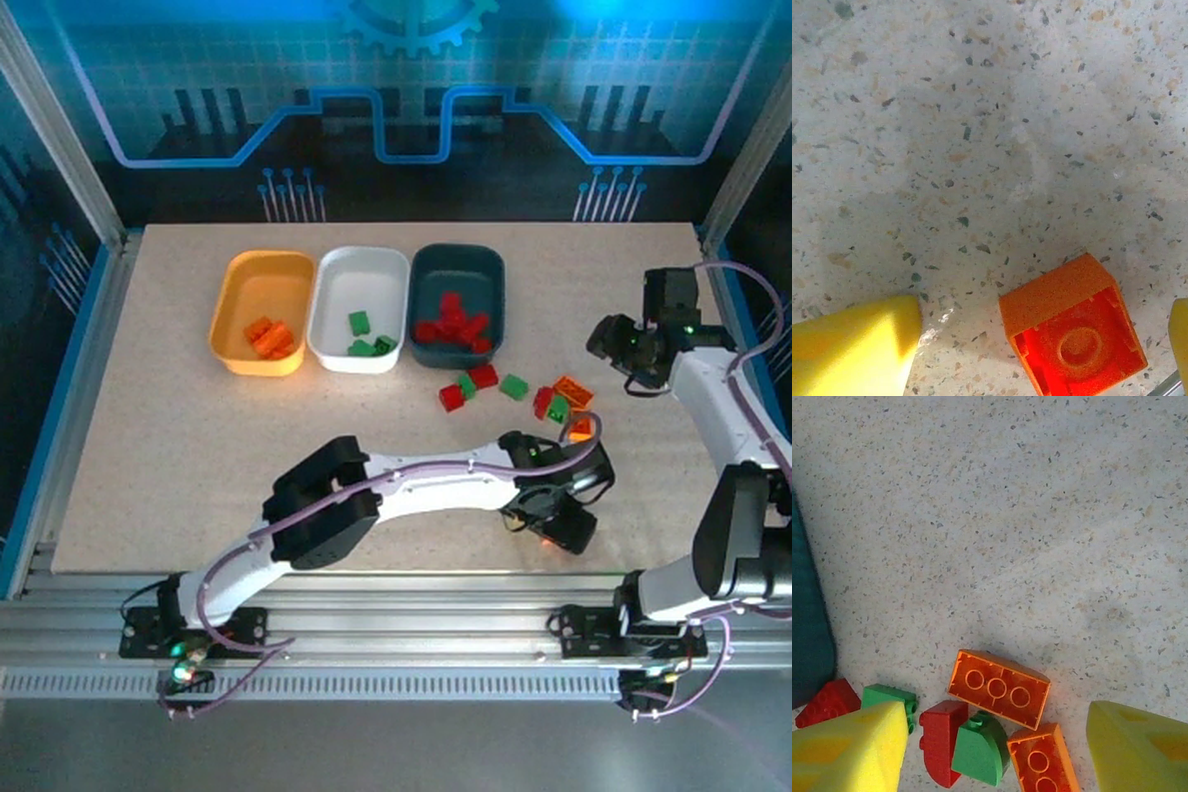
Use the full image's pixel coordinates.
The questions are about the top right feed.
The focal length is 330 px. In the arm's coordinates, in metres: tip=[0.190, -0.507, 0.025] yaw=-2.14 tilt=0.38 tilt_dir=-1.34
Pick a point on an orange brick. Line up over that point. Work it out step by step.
Orange brick: pixel (1073, 337)
Going straight down, the gripper lands at: (1043, 314)
Offset right in the picture ≈ 0.007 m
Offset up in the picture ≈ -0.005 m
Picture right, in the arm's axes = (cos(yaw), sin(yaw)) = (cos(-2.14), sin(-2.14)) = (-0.539, -0.842)
Picture up, in the arm's axes = (-sin(yaw), cos(yaw)) = (0.842, -0.539)
Move = offset right × picture right + offset up × picture up = 0.007 × (-0.539, -0.842) + (-0.005) × (0.842, -0.539) = (-0.008, -0.003) m
Goal = tip + move = (0.190, -0.507) + (-0.008, -0.003) = (0.182, -0.510) m
Distance to move = √((-0.008)² + (-0.003)²) = 0.009 m
Already lined up (within 0.02 m)? 0.009 < 0.02, so yes
